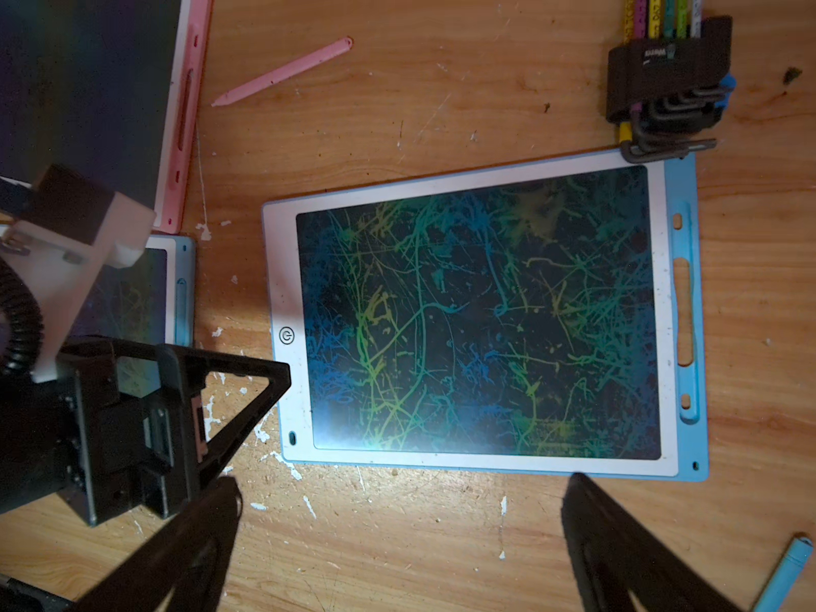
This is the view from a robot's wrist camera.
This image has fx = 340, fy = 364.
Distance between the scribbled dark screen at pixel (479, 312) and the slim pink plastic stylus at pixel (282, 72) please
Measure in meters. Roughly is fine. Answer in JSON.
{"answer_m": 0.22}
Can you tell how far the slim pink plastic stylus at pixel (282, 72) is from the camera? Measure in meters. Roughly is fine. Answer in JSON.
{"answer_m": 0.26}
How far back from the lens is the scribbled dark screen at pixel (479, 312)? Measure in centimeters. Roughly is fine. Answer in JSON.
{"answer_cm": 23}
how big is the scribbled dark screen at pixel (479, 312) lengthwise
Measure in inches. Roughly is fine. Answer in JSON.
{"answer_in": 9}
